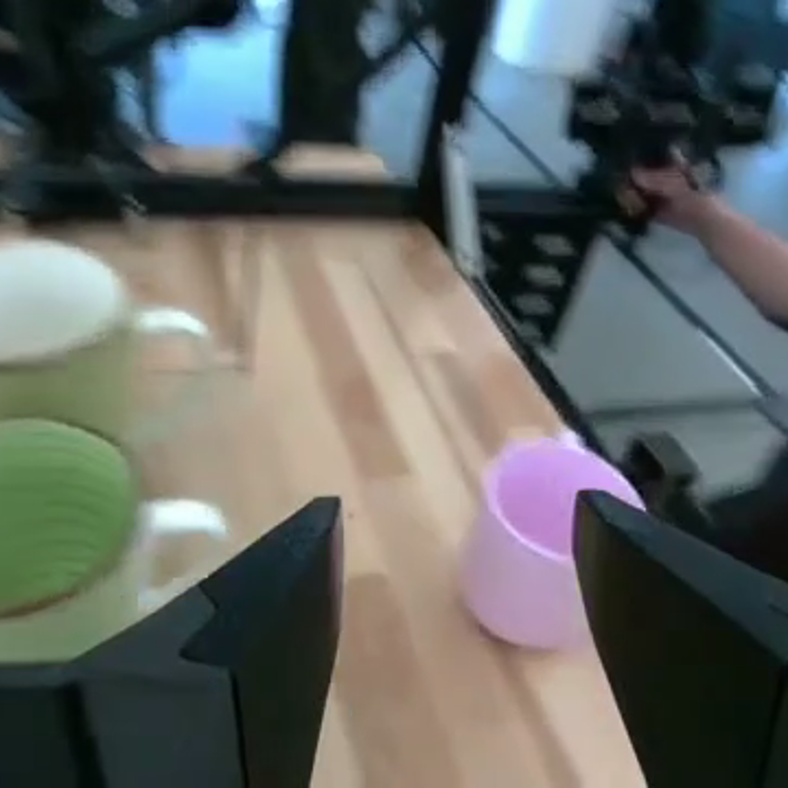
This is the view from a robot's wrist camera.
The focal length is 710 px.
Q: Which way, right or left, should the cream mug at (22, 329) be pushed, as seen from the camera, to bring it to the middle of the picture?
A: right
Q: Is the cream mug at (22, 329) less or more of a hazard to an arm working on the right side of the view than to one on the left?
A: less
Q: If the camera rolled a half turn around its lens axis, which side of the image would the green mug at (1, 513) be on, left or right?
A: right
